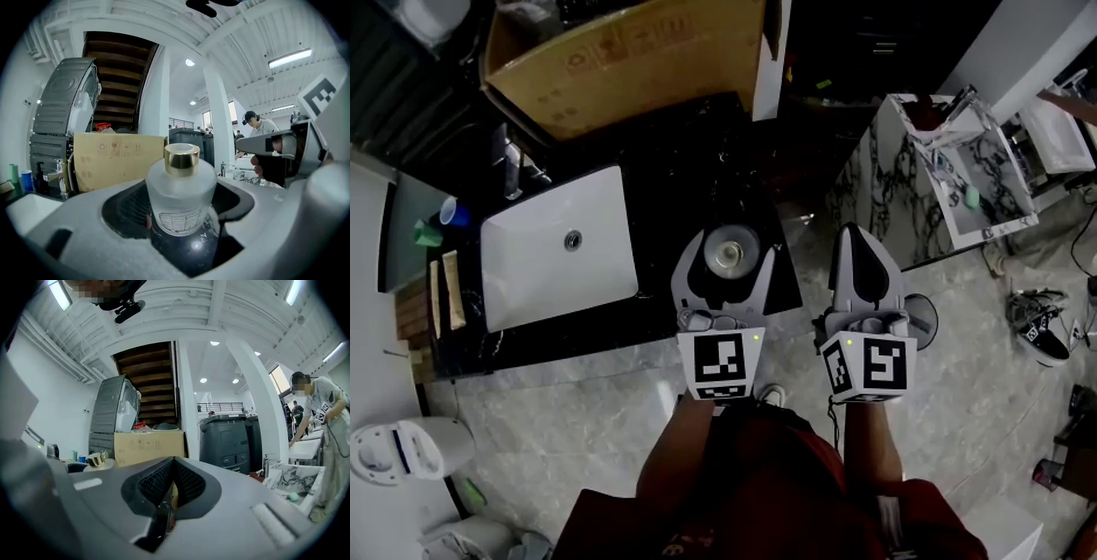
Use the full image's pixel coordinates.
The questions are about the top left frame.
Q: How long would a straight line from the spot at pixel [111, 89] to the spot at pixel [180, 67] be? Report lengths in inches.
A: 155.6 in.
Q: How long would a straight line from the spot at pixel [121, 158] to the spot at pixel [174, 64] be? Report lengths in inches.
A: 195.5 in.
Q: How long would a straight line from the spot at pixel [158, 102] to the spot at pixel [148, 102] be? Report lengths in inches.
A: 20.1 in.
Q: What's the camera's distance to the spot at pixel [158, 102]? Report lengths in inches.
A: 31.3 in.
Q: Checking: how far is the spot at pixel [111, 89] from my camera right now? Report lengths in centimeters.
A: 123.8 cm.
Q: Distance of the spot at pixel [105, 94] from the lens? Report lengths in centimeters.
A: 127.0 cm.
